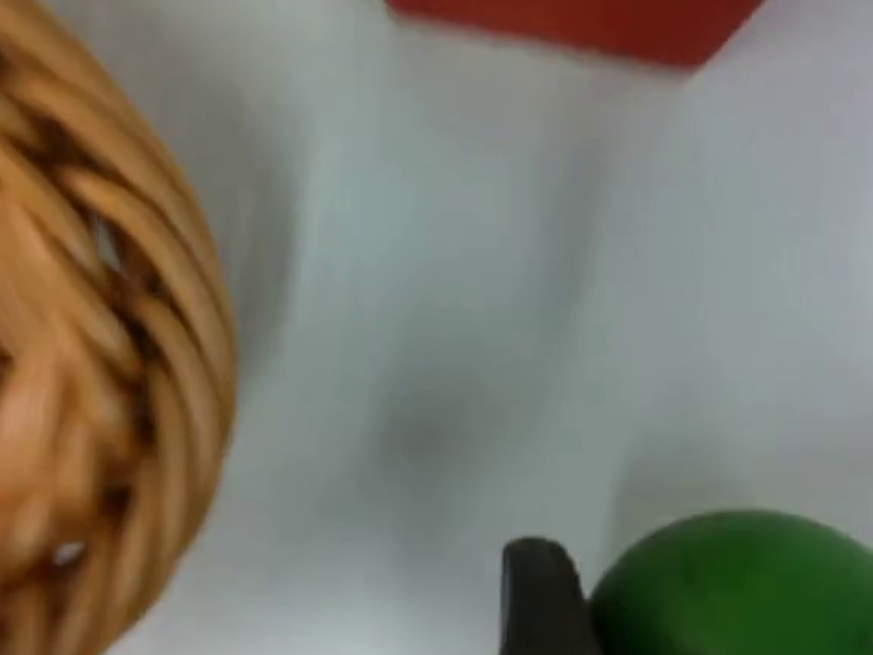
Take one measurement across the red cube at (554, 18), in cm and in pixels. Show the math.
Actual size ~ 4.8 cm
Edges: (414, 18), (747, 18)
Apparent size = 747 - 414 = 333 px
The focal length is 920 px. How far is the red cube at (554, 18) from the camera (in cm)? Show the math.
Depth = focal length * actual size / apparent size = 920 * 4.8 / 333 = 13.3 cm
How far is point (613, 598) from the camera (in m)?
0.119
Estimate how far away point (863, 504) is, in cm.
14.4
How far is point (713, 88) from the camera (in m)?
0.144
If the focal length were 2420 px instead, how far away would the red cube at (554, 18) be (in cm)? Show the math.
Depth = focal length * actual size / apparent size = 2420 * 4.8 / 333 = 34.9 cm
